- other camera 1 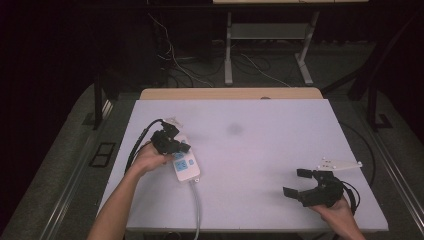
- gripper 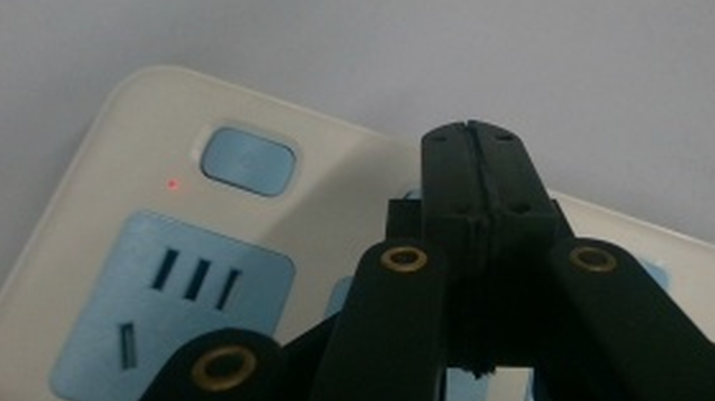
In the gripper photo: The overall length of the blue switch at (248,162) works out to 1.9 centimetres.
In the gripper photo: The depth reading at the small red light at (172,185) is 11.1 centimetres.
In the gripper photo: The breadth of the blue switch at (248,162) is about 1.2 centimetres.
